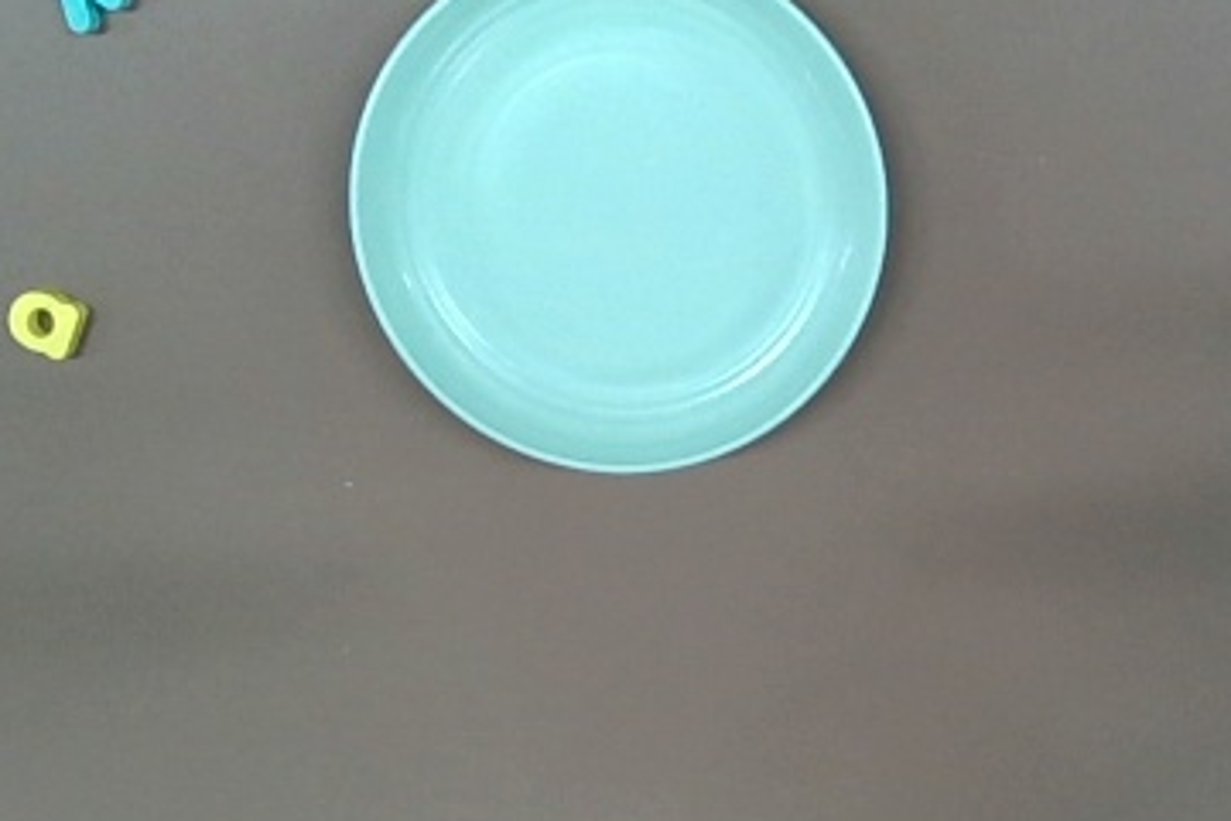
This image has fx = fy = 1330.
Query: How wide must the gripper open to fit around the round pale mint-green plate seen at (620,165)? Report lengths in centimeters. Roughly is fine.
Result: Looks like 20cm.
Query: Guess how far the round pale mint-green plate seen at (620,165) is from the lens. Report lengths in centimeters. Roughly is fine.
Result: Around 51cm.
